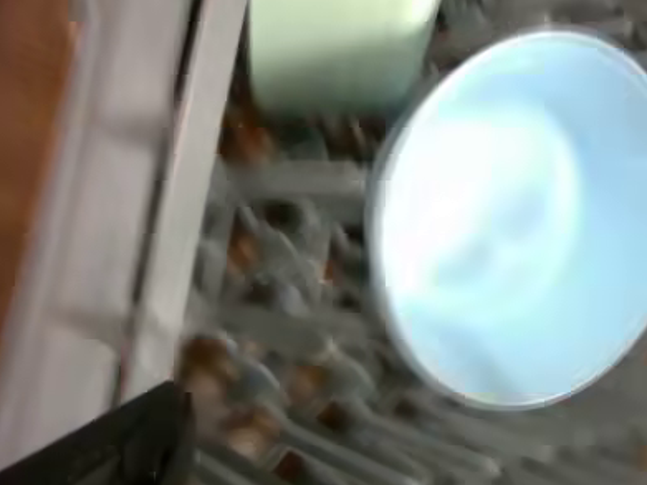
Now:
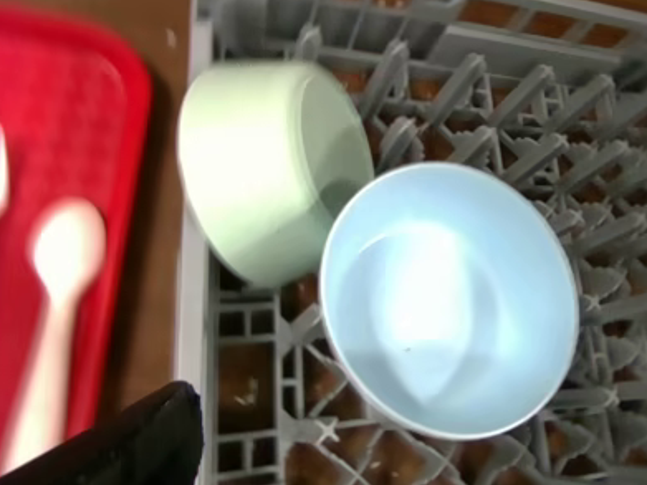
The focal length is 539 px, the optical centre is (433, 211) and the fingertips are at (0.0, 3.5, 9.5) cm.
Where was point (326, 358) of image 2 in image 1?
[271, 228]
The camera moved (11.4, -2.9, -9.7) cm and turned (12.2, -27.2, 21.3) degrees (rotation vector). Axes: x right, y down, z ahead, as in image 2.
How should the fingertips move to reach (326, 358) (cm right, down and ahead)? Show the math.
Match in image 1: (271, 228)
Lens distortion: small
Corrected for the turn = (271, 228) rotated by (-12.2, 27.2, -21.3) degrees = (566, 354)
Parallax in x = 566 - 326 = 240 px
Pixels from centre = 566 - 433 = 133 px
Depth = (focal length * move right - pixels from centre * move ahead) / parallax = (539 * 11.4 - 133 * (-9.7)) / 240 = (6144.6 - (-1290.1)) / 240 = 7434.7 / 240 = 31.0 cm
Right of the camera = (x - centre x) * depth / focal length = (326 - 433) * 31.0 / 539 = -6.2 cm
Down from the camera = (y - centre y) * depth / focal length = (358 - 211) * 31.0 / 539 = 8.5 cm
Offset = (right, down, depth) - fingertips = (-6.2, 8.5, 31.0) - (0.0, 3.5, 9.5) = (-6.2, 5.0, 21.5) cm
Between the fingers? no
